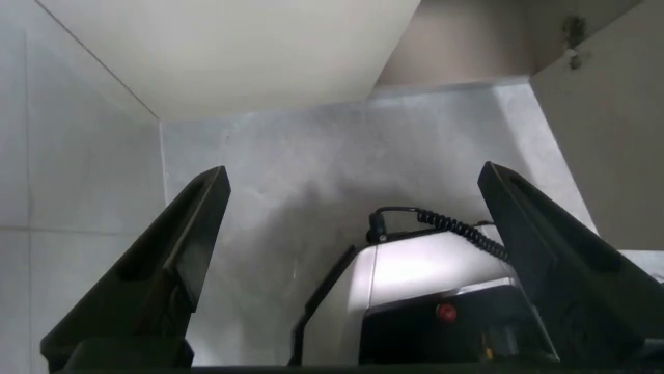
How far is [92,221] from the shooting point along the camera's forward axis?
1.398ft

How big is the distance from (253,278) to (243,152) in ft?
0.875

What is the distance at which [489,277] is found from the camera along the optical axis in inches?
20.38

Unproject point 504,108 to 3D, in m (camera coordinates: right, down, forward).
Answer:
(0.429, -0.203, 0.831)

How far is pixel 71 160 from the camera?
389 millimetres

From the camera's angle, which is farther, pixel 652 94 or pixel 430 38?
pixel 430 38

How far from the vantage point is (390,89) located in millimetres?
652

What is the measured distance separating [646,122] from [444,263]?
39.4cm

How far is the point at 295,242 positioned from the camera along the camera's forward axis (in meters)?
0.720

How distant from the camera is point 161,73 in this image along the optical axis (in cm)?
45.9

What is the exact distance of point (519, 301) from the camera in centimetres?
52.3

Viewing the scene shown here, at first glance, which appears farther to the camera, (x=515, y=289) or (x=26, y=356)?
(x=515, y=289)

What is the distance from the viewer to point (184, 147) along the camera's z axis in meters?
0.707

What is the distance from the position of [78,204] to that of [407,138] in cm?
63.0

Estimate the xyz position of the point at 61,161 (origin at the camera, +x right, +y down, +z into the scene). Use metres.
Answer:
(-0.297, -0.032, 0.371)

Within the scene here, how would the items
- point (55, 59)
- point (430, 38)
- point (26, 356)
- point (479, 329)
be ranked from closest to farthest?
1. point (26, 356)
2. point (55, 59)
3. point (479, 329)
4. point (430, 38)

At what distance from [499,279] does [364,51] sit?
0.401 m

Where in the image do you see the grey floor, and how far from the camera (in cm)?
(311, 135), 75.3 cm
